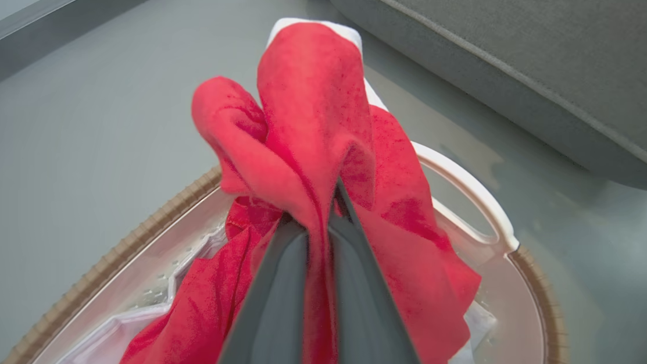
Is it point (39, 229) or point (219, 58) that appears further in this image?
point (219, 58)

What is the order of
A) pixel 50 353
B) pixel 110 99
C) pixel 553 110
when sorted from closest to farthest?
pixel 50 353, pixel 553 110, pixel 110 99

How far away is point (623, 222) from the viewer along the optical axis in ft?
1.358

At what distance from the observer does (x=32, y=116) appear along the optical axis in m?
0.401

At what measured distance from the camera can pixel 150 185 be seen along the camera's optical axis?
1.234 ft

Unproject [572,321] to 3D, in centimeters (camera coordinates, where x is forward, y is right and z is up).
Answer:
(35.4, 32.0, -17.9)

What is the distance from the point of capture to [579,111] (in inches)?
11.68

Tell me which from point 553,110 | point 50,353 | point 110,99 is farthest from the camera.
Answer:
point 110,99

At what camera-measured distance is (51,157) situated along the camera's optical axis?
0.377m

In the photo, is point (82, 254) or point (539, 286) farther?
point (82, 254)

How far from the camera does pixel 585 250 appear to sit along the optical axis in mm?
395

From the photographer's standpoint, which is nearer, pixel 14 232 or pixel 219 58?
pixel 14 232

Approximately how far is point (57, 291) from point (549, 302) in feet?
1.583

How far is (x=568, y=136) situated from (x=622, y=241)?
0.734ft

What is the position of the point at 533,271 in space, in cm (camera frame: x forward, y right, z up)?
(18.4, 13.7, -5.9)

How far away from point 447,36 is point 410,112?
0.143 m

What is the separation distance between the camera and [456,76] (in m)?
0.370

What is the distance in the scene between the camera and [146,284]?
0.221 m

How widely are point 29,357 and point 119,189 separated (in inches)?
9.94

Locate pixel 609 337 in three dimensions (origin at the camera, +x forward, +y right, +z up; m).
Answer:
(0.349, 0.371, -0.202)

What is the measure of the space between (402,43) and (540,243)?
338 millimetres

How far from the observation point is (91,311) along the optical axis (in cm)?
19.0

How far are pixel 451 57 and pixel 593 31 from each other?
0.446 feet
